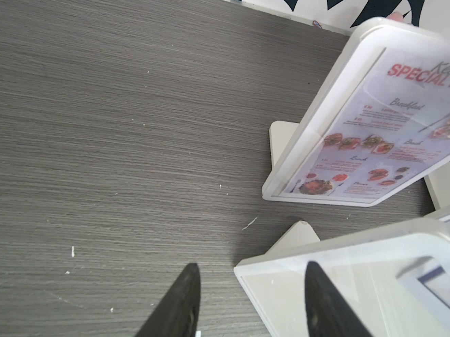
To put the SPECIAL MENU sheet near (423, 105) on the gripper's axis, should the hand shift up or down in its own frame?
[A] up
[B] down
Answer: A
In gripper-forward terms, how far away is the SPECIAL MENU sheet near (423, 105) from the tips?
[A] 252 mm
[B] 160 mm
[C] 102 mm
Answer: C
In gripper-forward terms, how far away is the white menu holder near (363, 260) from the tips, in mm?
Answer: 20 mm.
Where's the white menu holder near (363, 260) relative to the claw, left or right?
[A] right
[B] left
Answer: A
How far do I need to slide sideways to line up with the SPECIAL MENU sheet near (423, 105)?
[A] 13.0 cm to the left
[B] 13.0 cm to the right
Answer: B
